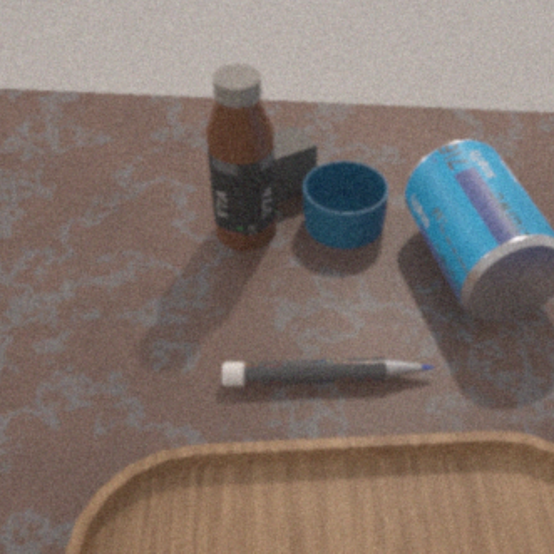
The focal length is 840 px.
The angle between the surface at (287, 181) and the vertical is 0 degrees.
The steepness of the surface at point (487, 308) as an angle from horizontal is 90 degrees.
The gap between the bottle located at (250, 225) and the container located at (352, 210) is 2.0 centimeters.
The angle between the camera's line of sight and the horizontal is 45 degrees.
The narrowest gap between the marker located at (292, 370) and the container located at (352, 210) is 10.7 centimeters.
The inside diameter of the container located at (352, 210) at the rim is 5.8 centimeters.
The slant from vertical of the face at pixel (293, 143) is 88 degrees.
